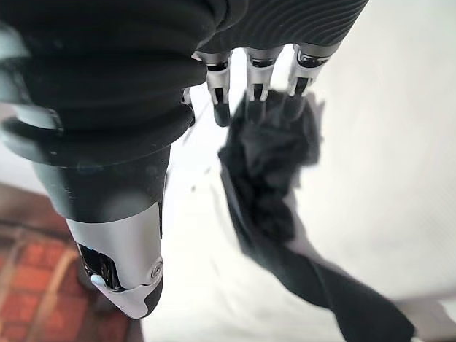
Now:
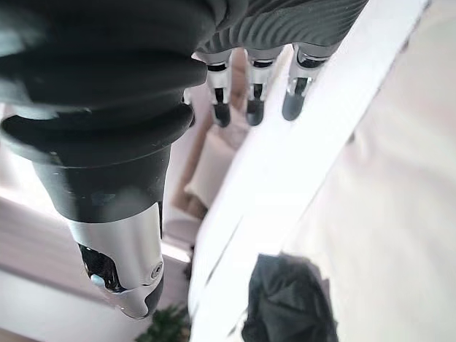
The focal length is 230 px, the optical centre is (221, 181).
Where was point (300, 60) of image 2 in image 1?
on the gripper
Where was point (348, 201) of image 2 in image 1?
[363, 33]
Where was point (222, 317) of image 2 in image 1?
[194, 178]
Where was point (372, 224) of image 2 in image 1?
[387, 53]
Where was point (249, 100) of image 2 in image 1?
on the gripper
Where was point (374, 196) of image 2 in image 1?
[399, 20]
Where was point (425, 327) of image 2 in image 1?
[419, 147]
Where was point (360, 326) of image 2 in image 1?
[342, 157]
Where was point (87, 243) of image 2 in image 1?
on the gripper
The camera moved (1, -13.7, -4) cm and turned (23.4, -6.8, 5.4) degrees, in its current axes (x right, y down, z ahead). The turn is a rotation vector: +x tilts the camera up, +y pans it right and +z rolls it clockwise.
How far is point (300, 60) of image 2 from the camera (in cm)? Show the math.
Same point in image 1: it moves with the camera, so can't triangulate
Depth ≈ 11.7 cm
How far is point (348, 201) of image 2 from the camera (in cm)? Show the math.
Same point in image 1: (363, 33)
Lens distortion: small
Corrected for the turn = (363, 33) rotated by (-23.4, 6.8, -5.4) degrees = (366, 125)
Parallax in y = 125 - 201 = -76 px
Pixels from centre = 125 - 181 = -56 px
Depth = (focal length · move down - pixels from centre · move ahead) / parallax = (230 · (-13.7) - (-56) · (-4)) / (-76) = (-3151 - 224) / (-76) = -3375 / (-76) = 44.4 cm
